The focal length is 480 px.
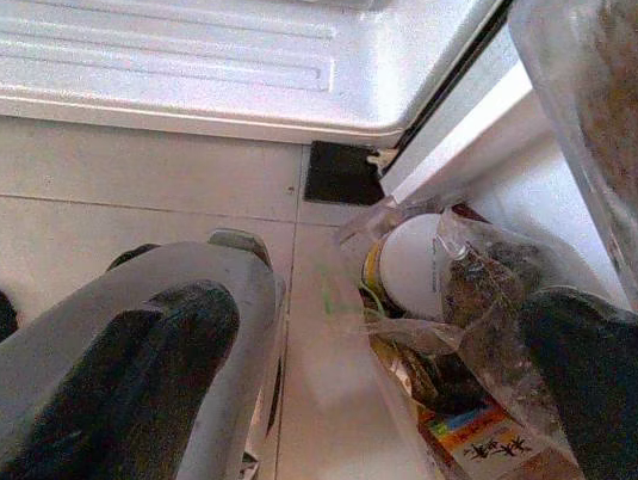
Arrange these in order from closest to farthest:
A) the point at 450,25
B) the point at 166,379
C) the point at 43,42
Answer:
the point at 166,379 < the point at 450,25 < the point at 43,42

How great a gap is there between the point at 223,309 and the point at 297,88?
1.404 ft

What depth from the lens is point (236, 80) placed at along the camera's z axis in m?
0.494

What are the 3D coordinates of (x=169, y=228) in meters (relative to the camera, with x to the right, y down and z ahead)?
(-0.169, -0.013, 0.557)

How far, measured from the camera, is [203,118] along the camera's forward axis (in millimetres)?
517

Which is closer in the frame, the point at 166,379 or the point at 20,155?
the point at 166,379

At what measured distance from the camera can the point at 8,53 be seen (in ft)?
1.573

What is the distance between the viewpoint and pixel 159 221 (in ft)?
1.824

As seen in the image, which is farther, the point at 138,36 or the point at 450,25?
the point at 138,36

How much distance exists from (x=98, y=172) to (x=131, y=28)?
0.162 meters

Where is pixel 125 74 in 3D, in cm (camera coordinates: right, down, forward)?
(-19.1, -16.3, 48.8)

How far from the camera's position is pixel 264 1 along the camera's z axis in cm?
49.2

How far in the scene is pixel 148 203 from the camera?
1.823ft

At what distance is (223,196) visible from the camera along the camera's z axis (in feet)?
1.844

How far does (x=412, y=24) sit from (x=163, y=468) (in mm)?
422

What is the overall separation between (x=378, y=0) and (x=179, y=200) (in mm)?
301

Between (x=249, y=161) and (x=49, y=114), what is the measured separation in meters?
0.214

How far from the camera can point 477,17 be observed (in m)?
0.292

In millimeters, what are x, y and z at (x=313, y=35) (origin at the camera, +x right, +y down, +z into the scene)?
(-6, -209, 496)

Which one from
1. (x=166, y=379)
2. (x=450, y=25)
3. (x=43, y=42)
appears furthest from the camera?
(x=43, y=42)

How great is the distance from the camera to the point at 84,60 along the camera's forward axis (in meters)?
0.484

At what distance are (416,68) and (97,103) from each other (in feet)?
1.075

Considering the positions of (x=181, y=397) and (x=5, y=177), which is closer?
(x=181, y=397)
